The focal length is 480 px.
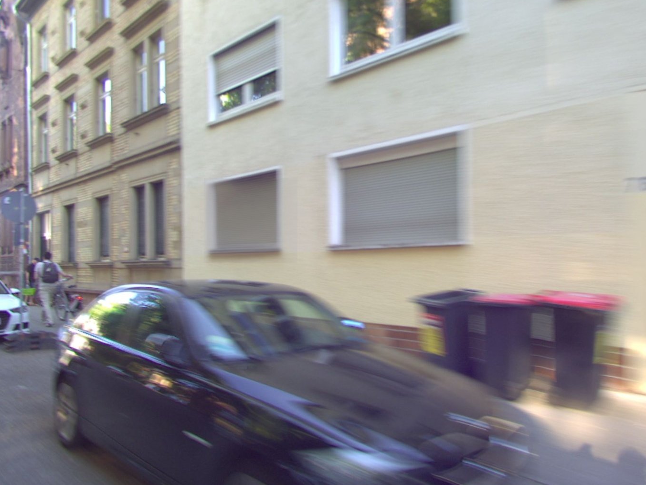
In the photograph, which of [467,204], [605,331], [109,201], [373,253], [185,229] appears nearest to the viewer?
[605,331]

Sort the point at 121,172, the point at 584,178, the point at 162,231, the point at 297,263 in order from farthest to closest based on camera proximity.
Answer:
the point at 121,172 > the point at 162,231 > the point at 297,263 > the point at 584,178

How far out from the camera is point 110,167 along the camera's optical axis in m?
14.1

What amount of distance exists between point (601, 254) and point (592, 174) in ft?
2.78

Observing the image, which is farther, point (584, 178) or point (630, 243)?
point (584, 178)

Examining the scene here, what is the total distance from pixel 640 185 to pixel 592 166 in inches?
20.0

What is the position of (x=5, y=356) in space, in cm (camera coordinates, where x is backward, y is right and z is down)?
(-868, -558, 195)

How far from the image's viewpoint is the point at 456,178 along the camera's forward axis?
20.8ft

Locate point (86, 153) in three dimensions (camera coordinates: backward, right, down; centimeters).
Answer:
(-1575, -751, -274)

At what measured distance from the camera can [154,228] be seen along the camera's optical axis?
40.9 ft

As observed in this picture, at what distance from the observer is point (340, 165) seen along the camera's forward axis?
783 centimetres

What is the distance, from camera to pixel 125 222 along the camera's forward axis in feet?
43.7

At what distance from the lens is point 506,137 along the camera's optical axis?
5.72m

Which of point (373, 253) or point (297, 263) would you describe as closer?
point (373, 253)

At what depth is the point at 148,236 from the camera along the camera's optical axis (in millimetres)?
12357

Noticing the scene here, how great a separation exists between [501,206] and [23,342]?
8.70 metres

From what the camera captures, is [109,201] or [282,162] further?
[109,201]

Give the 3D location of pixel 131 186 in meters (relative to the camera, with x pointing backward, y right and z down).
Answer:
(-13.18, -5.13, -1.46)

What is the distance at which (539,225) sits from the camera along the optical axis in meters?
5.41

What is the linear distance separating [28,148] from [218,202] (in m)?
13.8

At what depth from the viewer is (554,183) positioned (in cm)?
528

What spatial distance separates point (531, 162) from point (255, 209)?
575 cm

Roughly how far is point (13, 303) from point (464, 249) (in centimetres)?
945
